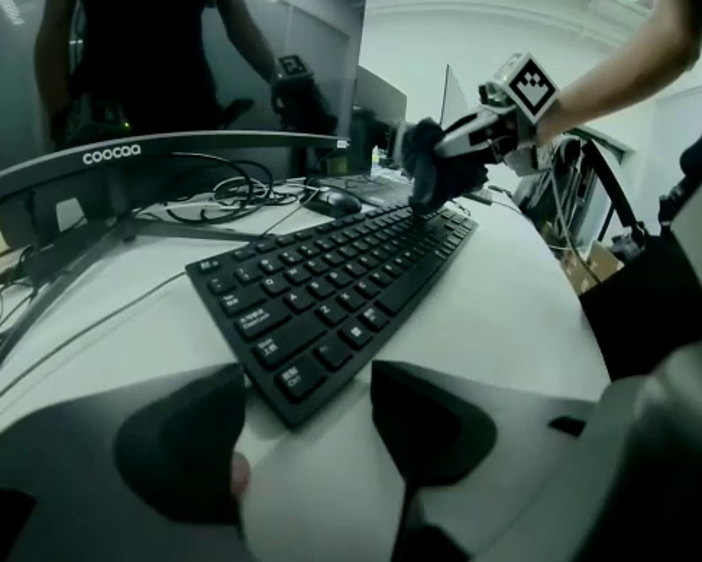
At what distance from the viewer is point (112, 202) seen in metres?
0.13

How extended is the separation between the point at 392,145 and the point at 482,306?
2.784 feet

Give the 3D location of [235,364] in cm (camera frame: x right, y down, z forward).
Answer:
(-5.1, 3.9, 8.8)

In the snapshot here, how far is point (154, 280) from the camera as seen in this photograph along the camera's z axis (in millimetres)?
140

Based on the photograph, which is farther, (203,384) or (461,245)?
(461,245)

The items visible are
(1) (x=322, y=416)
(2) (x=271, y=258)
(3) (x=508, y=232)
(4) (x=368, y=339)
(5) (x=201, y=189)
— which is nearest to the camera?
(1) (x=322, y=416)

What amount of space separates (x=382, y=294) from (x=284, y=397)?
96 millimetres

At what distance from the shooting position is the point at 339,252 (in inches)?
7.36

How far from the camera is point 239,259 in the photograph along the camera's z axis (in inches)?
5.73

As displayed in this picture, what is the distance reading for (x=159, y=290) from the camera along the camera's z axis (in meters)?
0.13

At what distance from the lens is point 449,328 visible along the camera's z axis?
167mm

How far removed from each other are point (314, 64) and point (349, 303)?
27.9cm

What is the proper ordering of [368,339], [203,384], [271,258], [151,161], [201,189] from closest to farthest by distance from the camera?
1. [203,384]
2. [368,339]
3. [271,258]
4. [151,161]
5. [201,189]

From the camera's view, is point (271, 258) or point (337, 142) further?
point (337, 142)

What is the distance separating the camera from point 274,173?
1.410ft

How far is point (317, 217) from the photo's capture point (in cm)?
32.2

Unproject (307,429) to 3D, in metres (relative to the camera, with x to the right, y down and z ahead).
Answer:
(-0.018, 0.069, 0.091)

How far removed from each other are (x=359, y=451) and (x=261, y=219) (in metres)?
0.29

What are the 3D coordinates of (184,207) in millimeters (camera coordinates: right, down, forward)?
(-261, -114, 270)

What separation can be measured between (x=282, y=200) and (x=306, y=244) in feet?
0.77

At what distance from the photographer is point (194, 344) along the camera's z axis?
109 millimetres

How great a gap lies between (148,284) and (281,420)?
157 millimetres

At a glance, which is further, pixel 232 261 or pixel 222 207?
pixel 222 207
